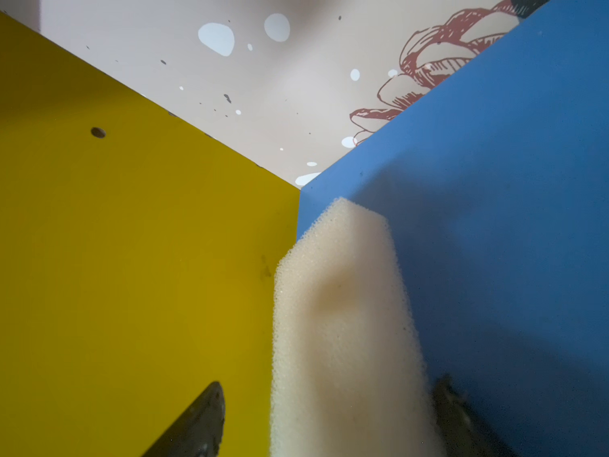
> For this frame, decide whether the end effector is aligned with the blue board at pixel x=549, y=209 to within 5 centimetres. Return JSON.
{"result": false}
> Along the gripper's forward direction, how far do the fingertips have left to the blue board at pixel x=549, y=209 in centimeters? A rough figure will do. Return JSON.
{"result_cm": 2}
> How far the fingers are from the cream sponge at pixel x=344, y=336 in centimeters? A rough figure will do. Return JSON.
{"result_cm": 2}
